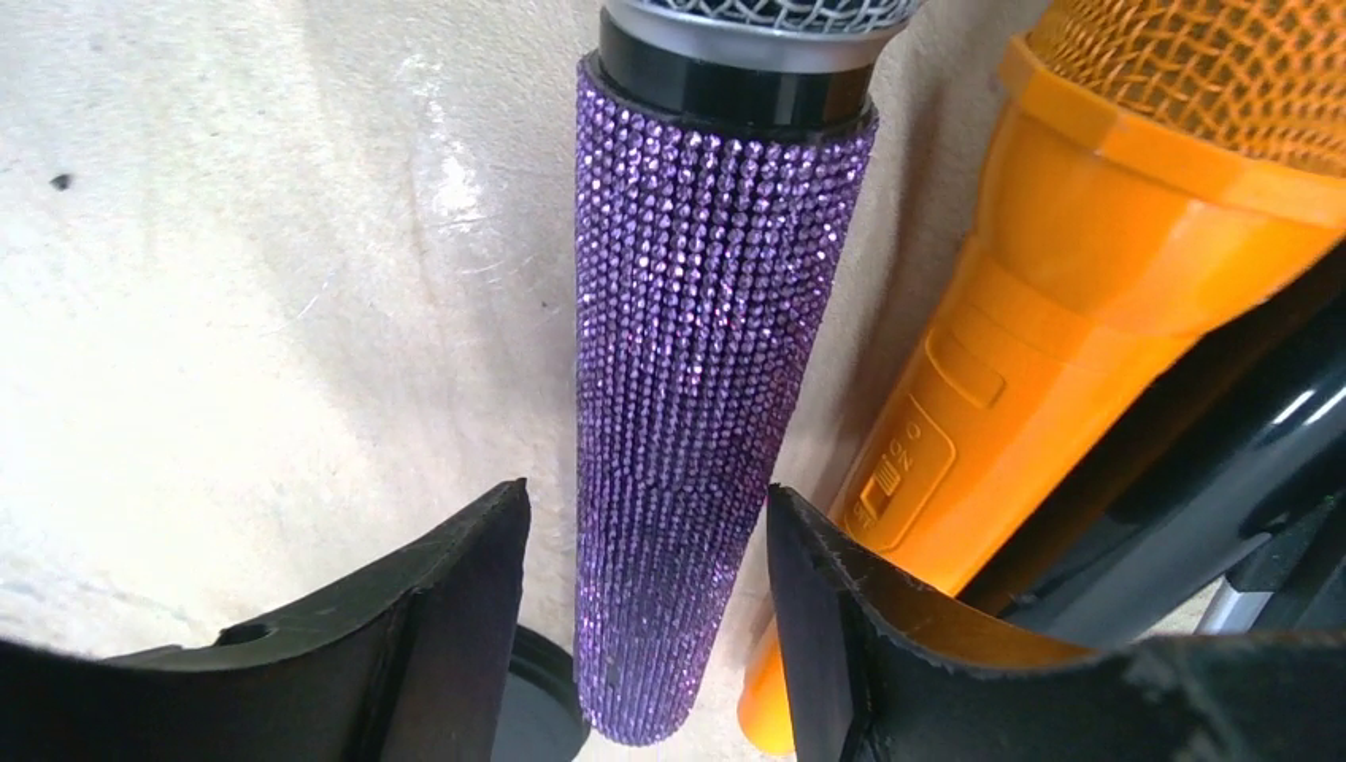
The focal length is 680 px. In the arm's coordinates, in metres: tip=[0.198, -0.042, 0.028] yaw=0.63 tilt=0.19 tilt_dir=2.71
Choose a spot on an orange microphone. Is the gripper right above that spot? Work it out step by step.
Orange microphone: at (1161, 202)
Where the gripper would land: (646, 498)
Gap right in the image ≈ 0.063 m
Gap up in the image ≈ 0.081 m
Image right, in the arm's axes = (cos(yaw), sin(yaw)) = (cos(0.63), sin(0.63)) = (0.808, 0.589)
Image up, in the arm's axes = (-sin(yaw), cos(yaw)) = (-0.589, 0.808)
Move = gap right × image right + gap up × image up = 0.063 × (0.808, 0.589) + 0.081 × (-0.589, 0.808) = (0.003, 0.103) m
Goal = tip + move = (0.198, -0.042) + (0.003, 0.103) = (0.201, 0.061) m
Distance to move = √(0.003² + 0.103²) = 0.103 m
Lined up (within 0.02 m)? 0.103 ≥ 0.02, so no
